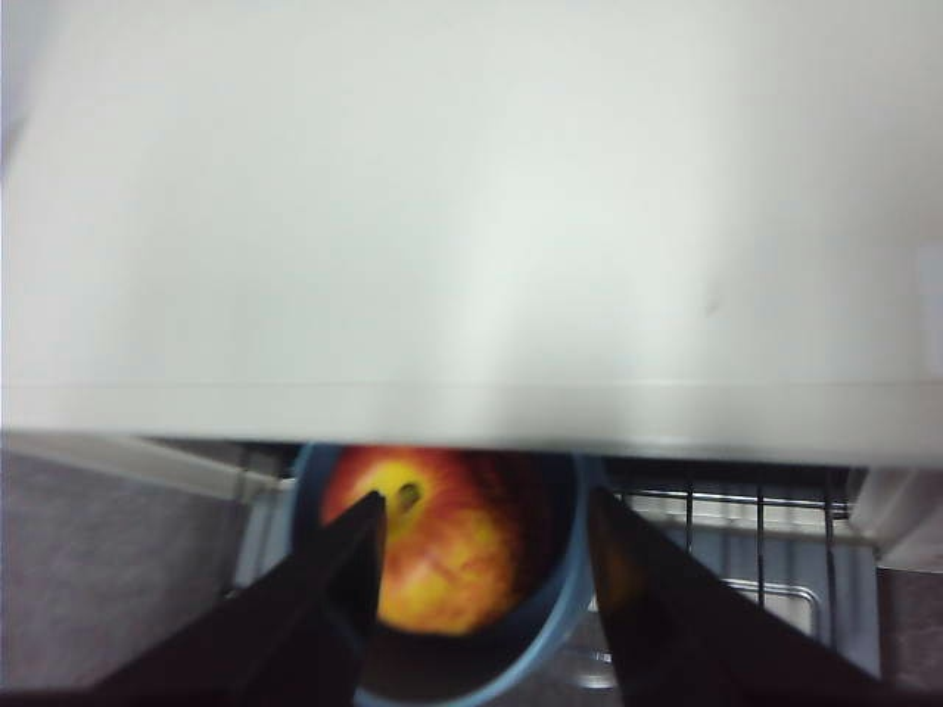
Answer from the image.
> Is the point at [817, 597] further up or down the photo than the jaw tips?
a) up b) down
b
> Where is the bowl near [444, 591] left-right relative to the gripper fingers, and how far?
11 mm to the left
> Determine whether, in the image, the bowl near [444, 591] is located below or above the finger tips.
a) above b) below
b
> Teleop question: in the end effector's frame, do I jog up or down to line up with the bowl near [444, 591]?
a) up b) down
b
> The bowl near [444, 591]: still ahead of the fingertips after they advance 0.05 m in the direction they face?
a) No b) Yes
a
